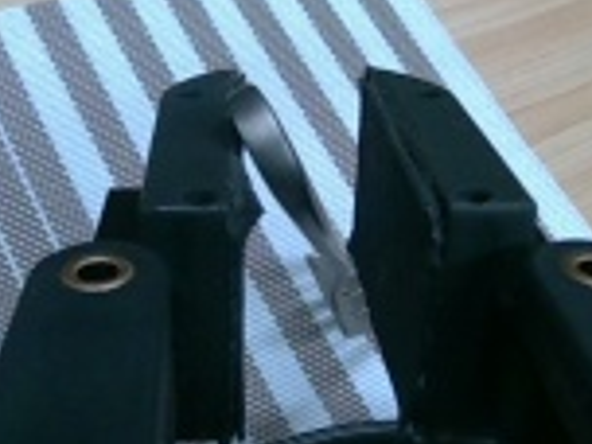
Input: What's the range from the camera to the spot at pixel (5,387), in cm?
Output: 6.2cm
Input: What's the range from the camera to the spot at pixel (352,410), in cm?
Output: 23.6cm
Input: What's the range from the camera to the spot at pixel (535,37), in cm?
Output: 32.3cm
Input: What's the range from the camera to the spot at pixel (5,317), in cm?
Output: 21.9cm
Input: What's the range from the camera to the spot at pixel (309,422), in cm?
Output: 23.2cm
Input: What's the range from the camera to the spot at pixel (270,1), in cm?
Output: 29.1cm
